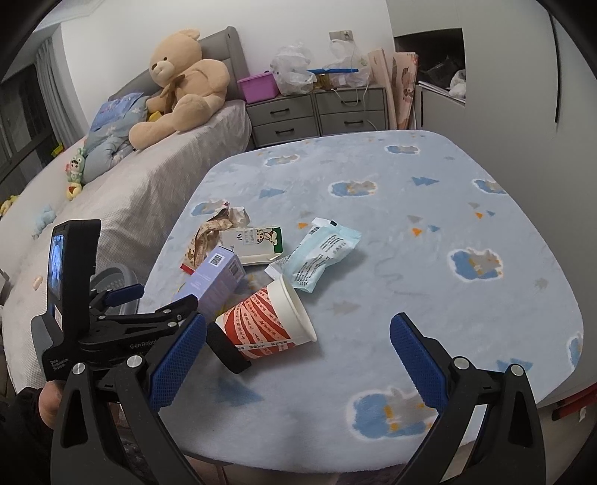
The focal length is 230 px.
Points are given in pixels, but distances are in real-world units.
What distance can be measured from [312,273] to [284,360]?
99mm

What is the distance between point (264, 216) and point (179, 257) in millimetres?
166

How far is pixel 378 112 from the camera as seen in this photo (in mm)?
1252

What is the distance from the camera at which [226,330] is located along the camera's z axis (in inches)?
7.54

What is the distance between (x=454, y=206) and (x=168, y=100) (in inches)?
65.54

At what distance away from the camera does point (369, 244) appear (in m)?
0.298

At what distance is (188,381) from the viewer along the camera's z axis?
0.209 metres

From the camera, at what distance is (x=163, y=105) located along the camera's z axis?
3.908 feet

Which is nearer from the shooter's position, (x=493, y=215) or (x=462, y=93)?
(x=493, y=215)

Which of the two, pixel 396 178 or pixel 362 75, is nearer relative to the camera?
pixel 396 178

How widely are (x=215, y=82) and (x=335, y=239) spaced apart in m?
1.383

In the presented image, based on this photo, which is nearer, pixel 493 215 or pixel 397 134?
pixel 493 215

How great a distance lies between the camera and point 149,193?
603 millimetres

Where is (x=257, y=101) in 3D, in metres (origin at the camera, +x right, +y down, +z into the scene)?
(-0.280, -0.997, 1.284)

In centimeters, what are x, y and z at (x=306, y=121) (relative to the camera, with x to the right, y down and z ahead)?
(4.7, -86.7, 136.7)

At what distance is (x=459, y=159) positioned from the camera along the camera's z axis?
0.408m

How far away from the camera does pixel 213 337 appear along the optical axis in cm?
18.6
